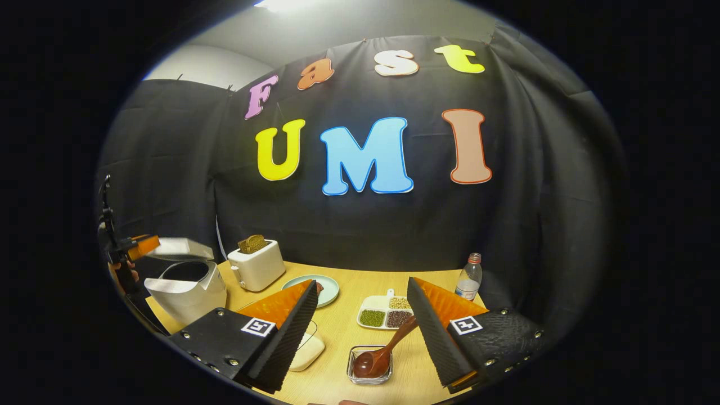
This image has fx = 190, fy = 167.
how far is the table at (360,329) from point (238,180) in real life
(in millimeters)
About 963 millimetres
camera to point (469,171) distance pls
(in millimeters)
About 494 millimetres
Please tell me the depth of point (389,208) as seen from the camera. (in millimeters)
About 606 millimetres
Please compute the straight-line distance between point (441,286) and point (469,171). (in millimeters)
About 437 millimetres
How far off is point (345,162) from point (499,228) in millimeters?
About 619 millimetres
